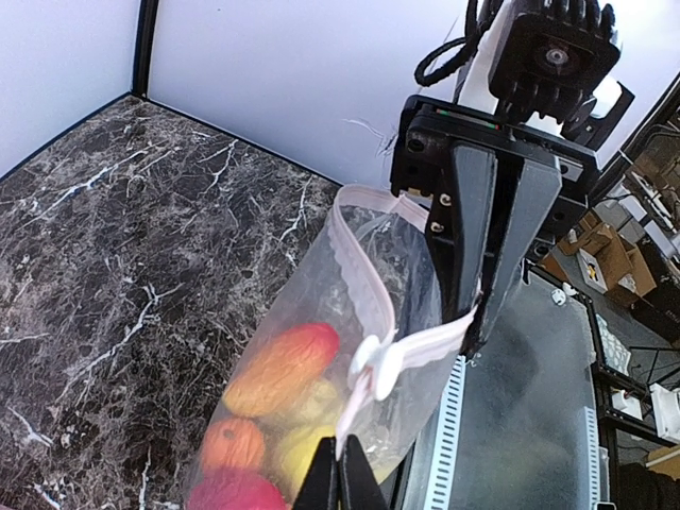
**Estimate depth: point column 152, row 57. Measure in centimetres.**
Approximately 68.9 cm.

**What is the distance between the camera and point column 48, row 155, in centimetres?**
The depth is 50.1 cm.

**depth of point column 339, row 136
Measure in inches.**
28.3 in or so.

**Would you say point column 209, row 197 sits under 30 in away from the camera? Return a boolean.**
true

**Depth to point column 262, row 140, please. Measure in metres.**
Around 0.768 m.

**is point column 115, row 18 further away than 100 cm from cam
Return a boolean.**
false

